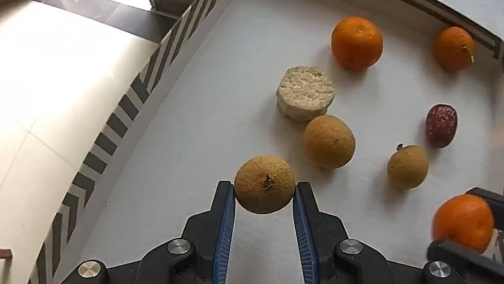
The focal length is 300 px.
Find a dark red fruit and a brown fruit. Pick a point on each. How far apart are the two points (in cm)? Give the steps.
Dark red fruit: at (440, 118), depth: about 15.8 cm
Brown fruit: at (328, 140), depth: about 14.3 cm
Difference in the image plane: about 7.7 cm
Depth difference = 15.8 - 14.3 = 1.5 cm
Total distance = sqrt(difference in the image plane^2 + depth difference^2) = sqrt(7.7^2 + 1.5^2) = 7.8 cm
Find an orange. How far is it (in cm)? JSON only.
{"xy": [358, 40], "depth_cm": 16.7}
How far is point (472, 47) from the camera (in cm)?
17.0
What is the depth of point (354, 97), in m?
0.18
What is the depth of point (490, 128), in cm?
17.5
